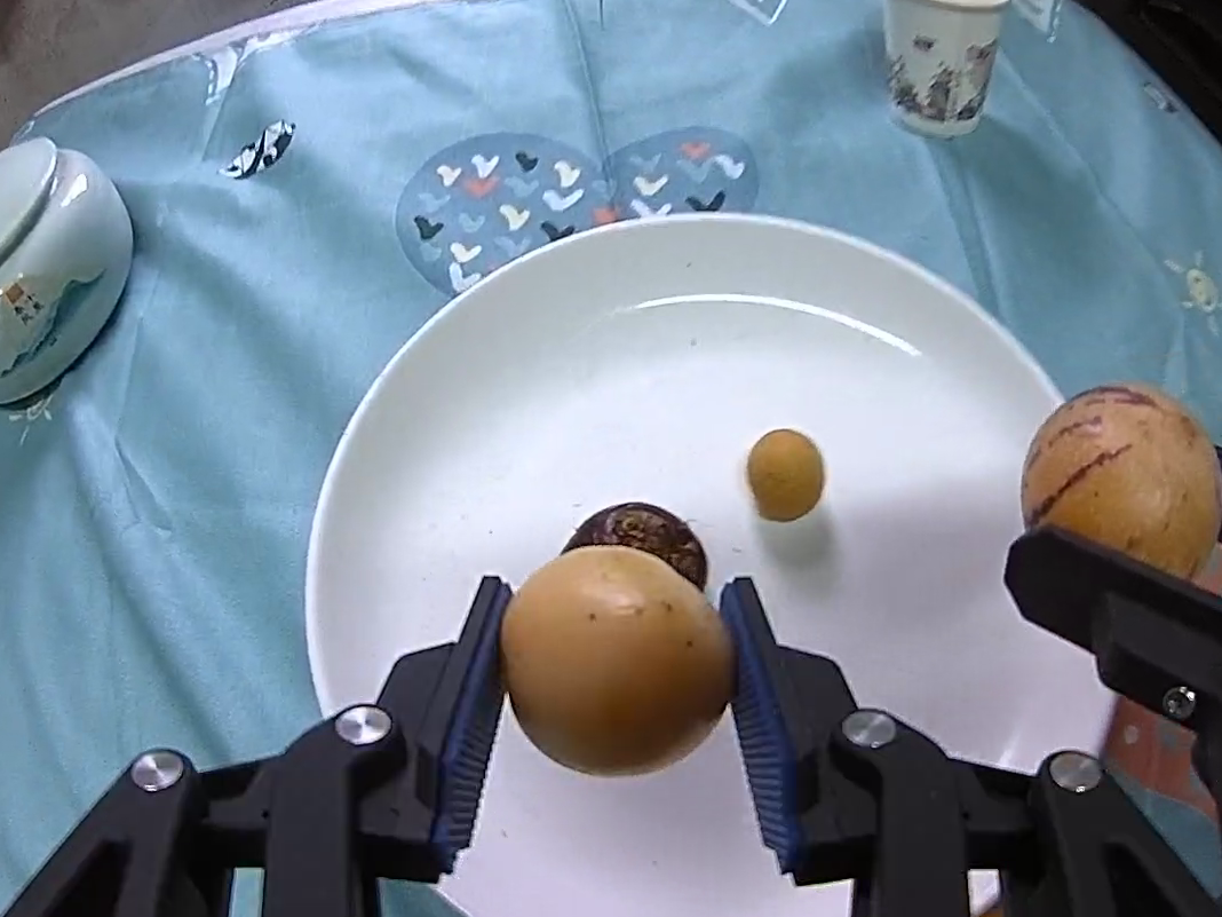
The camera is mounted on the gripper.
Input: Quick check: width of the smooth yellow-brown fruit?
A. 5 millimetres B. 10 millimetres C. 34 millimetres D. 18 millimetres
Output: C. 34 millimetres
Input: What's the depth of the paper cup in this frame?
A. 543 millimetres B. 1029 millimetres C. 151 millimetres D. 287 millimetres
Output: D. 287 millimetres
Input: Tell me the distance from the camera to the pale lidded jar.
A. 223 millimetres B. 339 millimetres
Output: A. 223 millimetres
